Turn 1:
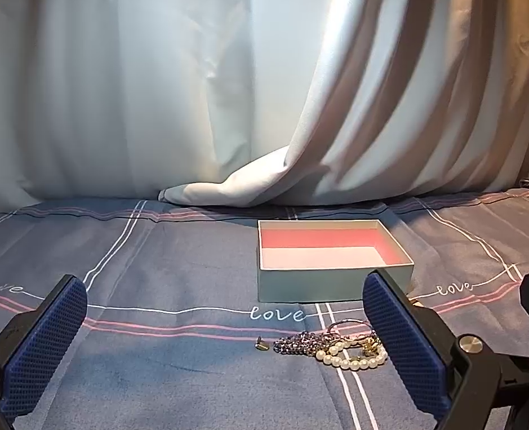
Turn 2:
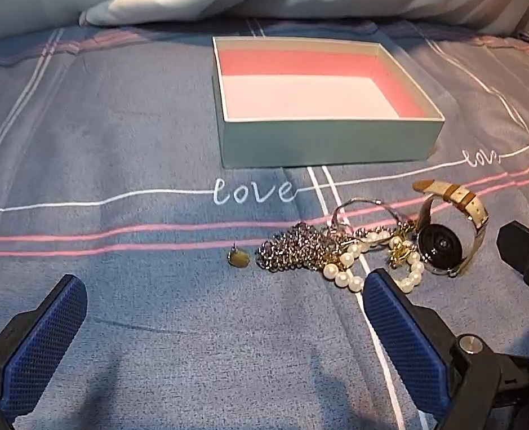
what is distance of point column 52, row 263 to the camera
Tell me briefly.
20.1 cm from the camera.

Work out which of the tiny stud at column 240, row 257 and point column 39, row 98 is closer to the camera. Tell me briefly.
It looks like the tiny stud at column 240, row 257 is nearer.

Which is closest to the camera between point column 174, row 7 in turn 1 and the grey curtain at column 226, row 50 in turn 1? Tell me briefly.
That would be point column 174, row 7 in turn 1.

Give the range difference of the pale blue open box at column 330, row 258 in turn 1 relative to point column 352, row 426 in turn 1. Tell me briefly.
by 29.8 cm

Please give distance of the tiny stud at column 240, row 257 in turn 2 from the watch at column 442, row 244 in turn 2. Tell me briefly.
I'd say 15.2 cm.

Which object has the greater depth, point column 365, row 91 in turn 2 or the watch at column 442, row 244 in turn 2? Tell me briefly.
Point column 365, row 91 in turn 2 lies farther out.

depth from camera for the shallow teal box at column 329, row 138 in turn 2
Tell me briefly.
27.0 cm, roughly.

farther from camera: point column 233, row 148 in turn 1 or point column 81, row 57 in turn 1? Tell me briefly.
Point column 233, row 148 in turn 1, by depth.

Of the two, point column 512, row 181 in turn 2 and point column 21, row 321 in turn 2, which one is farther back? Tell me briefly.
Point column 512, row 181 in turn 2 is the more distant one.

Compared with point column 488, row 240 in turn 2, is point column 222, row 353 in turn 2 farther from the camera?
No

